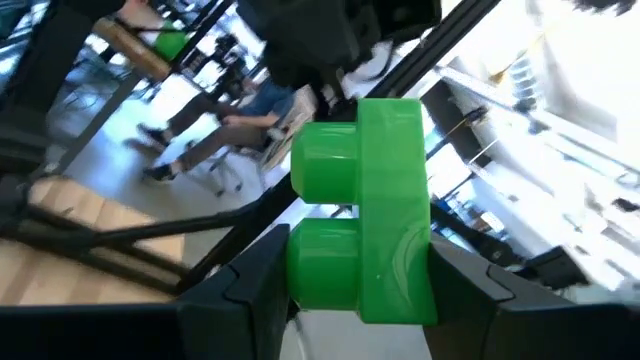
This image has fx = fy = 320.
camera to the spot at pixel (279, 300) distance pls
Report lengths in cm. 8.4
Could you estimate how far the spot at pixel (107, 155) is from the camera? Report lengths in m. 2.120
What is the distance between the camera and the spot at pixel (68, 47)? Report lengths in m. 0.400
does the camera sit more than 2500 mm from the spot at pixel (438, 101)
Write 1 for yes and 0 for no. 1
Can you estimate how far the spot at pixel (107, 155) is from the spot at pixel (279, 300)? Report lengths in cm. 248.3
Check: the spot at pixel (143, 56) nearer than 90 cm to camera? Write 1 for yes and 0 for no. 0
